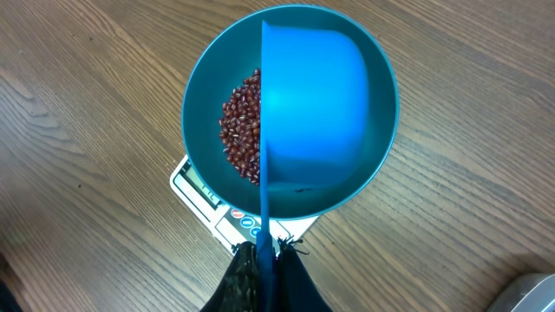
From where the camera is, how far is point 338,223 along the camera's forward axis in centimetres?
29.0

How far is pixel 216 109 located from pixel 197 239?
155 millimetres

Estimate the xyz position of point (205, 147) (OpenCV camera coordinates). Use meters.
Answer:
(-0.061, -0.006, 0.248)

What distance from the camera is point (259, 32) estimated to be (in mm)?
245

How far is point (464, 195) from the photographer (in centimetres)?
26.7

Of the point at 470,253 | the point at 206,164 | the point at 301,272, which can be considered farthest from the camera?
the point at 470,253

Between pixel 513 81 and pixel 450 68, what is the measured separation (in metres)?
0.057

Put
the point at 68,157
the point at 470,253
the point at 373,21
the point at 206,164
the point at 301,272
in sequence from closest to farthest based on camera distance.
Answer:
the point at 301,272 < the point at 206,164 < the point at 470,253 < the point at 373,21 < the point at 68,157

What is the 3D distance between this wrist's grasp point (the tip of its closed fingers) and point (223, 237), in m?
0.221

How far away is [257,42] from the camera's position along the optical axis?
0.253 metres

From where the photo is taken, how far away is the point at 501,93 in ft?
0.887

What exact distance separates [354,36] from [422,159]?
0.145 meters

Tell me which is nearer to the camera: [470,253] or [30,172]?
[470,253]

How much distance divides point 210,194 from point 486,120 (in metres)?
0.290

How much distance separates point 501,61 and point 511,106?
1.79 inches

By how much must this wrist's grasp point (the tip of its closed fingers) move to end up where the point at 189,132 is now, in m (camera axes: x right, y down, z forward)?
(-0.071, -0.054, 0.141)

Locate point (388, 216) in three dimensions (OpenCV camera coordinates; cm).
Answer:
(11.3, 6.2, 28.0)

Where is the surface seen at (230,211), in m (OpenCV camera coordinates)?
(-0.048, 0.061, 0.300)

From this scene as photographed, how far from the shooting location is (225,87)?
0.270m

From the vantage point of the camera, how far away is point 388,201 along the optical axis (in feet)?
0.924

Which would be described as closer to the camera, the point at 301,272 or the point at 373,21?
the point at 301,272

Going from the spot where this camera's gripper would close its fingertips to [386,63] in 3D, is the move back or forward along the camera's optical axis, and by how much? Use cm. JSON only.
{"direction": "forward", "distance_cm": 10.1}

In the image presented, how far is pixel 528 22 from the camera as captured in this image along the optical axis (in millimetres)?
273

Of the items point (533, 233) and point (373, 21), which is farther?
point (373, 21)

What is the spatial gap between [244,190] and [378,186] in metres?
0.138

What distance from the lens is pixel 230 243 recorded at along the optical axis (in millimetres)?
299

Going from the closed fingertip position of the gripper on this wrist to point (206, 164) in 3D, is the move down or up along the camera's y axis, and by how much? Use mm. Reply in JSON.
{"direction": "up", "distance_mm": 27}
